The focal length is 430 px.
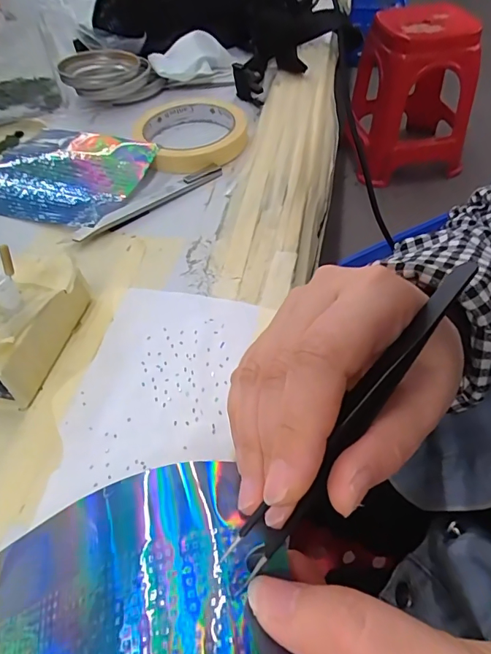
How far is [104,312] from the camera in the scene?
0.867ft

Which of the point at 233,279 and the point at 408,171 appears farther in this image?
the point at 408,171

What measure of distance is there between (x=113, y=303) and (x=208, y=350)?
0.241 feet

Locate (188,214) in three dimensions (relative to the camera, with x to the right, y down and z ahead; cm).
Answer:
(-4.2, -8.2, 31.9)

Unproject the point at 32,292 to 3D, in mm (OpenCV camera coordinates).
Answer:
(-112, -18, 229)

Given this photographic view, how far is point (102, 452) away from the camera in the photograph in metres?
0.21

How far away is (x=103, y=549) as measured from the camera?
0.15m

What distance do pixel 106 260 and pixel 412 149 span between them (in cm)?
158.1

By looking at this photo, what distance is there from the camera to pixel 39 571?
0.523ft

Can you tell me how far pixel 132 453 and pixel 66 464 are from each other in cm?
3.1

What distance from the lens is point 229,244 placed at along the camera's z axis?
0.29m

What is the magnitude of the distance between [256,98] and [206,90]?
0.07m

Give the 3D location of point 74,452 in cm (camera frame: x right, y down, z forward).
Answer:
(-8.2, 6.0, 20.8)

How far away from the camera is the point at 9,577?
0.556 feet

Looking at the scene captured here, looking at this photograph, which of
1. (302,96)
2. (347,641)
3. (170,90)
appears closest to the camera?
(347,641)

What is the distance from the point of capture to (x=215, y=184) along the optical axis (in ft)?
1.11

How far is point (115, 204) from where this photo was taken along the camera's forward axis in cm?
31.9

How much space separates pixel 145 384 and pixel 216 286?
0.08 metres

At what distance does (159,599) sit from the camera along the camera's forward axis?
0.13 meters

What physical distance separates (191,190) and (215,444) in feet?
0.68

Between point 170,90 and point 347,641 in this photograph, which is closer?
point 347,641

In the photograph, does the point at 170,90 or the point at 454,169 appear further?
the point at 454,169

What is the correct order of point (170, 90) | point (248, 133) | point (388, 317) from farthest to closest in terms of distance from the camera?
point (170, 90)
point (248, 133)
point (388, 317)
